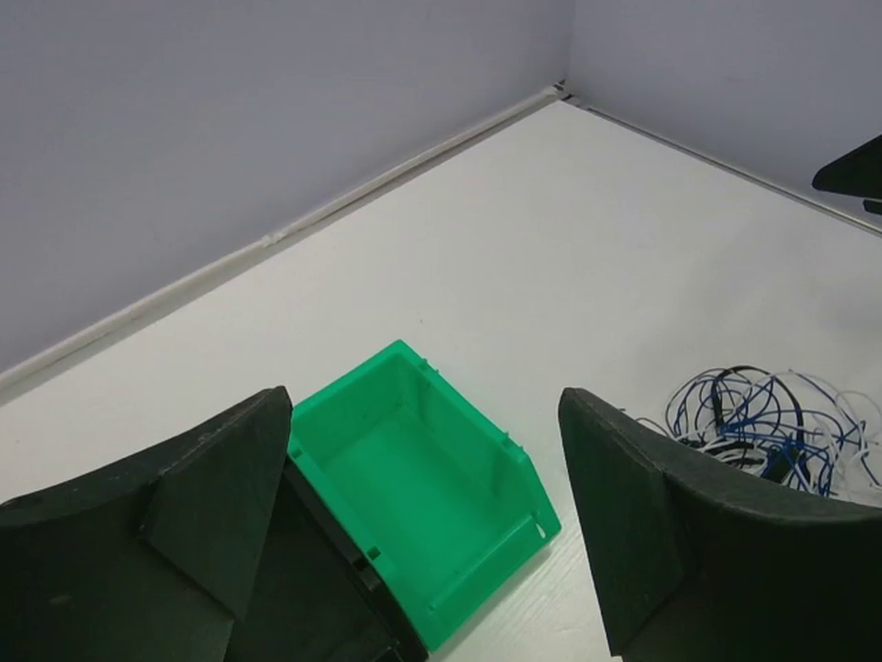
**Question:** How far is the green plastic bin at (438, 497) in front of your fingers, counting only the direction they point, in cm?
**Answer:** 8.7 centimeters from the fingertips.

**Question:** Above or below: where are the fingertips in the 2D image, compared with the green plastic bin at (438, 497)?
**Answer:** The fingertips appear above the green plastic bin at (438, 497) in the 2D image.

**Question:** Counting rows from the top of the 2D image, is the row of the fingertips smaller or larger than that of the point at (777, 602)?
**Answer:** The row number is smaller for the fingertips.

